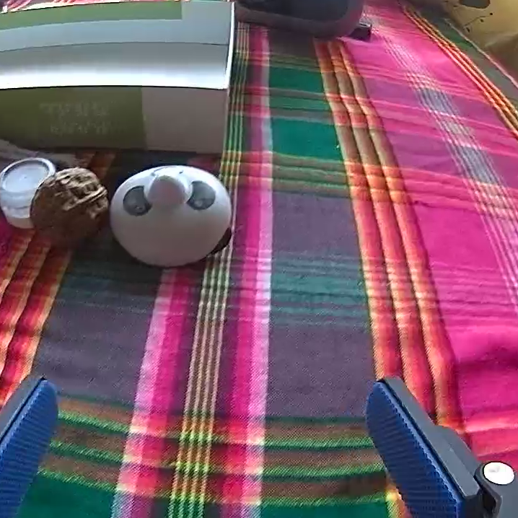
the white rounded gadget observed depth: 156 mm
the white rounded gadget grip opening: 45 mm
